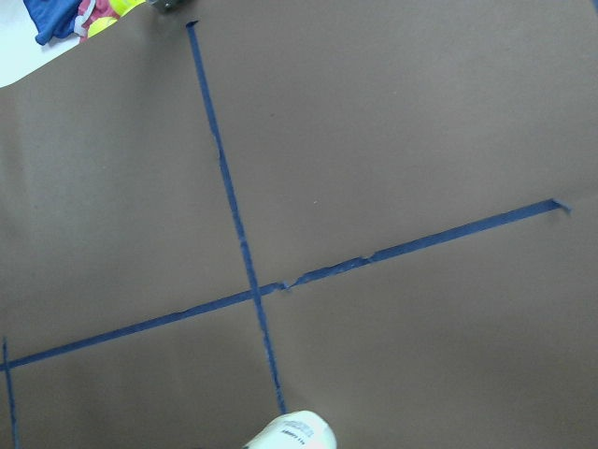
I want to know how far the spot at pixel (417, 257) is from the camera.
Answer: 42.4 cm.
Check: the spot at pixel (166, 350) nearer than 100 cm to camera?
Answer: Yes.
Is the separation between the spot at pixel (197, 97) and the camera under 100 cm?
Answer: Yes.
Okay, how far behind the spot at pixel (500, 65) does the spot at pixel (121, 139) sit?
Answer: 15.6 cm.
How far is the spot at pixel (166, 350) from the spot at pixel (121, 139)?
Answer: 27.6 cm.
